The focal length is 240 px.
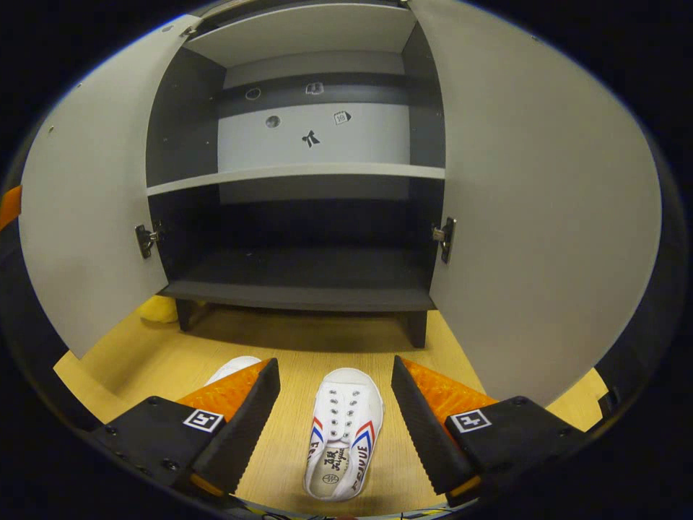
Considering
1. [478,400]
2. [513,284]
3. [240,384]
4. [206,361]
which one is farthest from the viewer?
[206,361]

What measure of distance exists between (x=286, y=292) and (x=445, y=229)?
0.240 metres

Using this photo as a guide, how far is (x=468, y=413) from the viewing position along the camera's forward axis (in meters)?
0.062

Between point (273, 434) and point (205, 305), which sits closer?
point (273, 434)

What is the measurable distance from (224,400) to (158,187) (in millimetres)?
355

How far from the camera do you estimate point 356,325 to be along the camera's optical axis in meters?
0.428

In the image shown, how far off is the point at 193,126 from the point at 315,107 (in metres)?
0.285

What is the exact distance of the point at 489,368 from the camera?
0.158 metres

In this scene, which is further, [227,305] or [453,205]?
[227,305]

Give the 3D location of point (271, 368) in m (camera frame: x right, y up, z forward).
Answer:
(-0.047, -0.077, 0.124)

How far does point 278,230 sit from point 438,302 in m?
0.408

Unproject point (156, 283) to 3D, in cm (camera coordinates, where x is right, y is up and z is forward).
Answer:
(-32.8, -4.4, 29.6)

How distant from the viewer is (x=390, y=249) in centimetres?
50.4

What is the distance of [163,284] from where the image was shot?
1.026 feet

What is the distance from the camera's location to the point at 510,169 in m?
0.137

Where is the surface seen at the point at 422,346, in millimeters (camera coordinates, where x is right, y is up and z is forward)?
(135, -171, 364)

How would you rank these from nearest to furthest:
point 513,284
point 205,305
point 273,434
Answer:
point 513,284, point 273,434, point 205,305

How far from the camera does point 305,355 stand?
1.135ft

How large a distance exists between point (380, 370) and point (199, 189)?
53.7 cm

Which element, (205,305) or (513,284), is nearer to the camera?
(513,284)

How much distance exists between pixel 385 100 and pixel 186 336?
28.80 inches

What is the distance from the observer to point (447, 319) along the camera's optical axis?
25.3 centimetres

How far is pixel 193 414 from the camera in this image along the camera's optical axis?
56 mm
